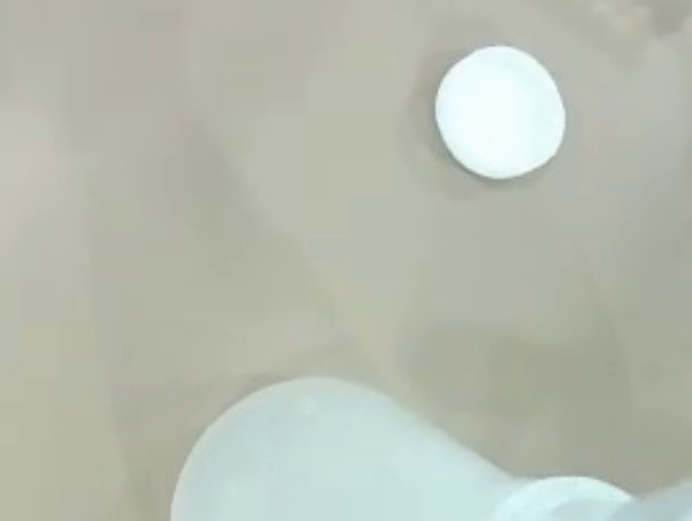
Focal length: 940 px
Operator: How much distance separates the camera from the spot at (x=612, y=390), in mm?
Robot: 382 mm
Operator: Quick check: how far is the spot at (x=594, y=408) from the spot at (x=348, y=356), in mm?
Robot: 111 mm
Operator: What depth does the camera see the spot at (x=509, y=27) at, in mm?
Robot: 393 mm
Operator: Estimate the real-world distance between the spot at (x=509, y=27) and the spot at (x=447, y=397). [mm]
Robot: 161 mm
